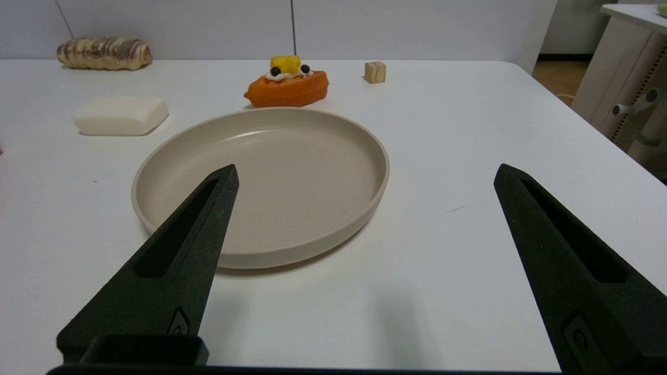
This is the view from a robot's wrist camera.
From where this photo was taken, how far away is the surface at <288, 215>?
[A] 15.0 cm
[B] 28.4 cm
Answer: B
From where this photo was taken, how far away is the surface at <600, 62>?
[A] 246.9 cm
[B] 498.2 cm
[C] 1005.5 cm
[D] 122.3 cm
Answer: D
From where this photo was taken, how far away is the surface at <158, 283>?
[A] 13.9 cm
[B] 7.5 cm
Answer: B
From where this photo was taken, how far away is the surface at <479, 144>?
[A] 23.7 cm
[B] 38.6 cm
[C] 62.7 cm
Answer: B
From where this photo was taken, how far away is the surface at <210, 189>?
[A] 3.2 cm
[B] 11.0 cm
[C] 7.3 cm
[D] 4.8 cm
Answer: B
From where this photo was taken, how far away is the surface at <422, 44>?
[A] 39.7 cm
[B] 131.6 cm
[C] 59.1 cm
[D] 88.2 cm
Answer: C
Camera-to-surface at <308, 186> range?
[A] 31.4 cm
[B] 21.4 cm
Answer: A
how far the surface at <422, 44> from the surface at <158, 283>
[A] 61.7 cm
[B] 28.2 cm
[C] 12.9 cm
[D] 5.9 cm
Answer: A
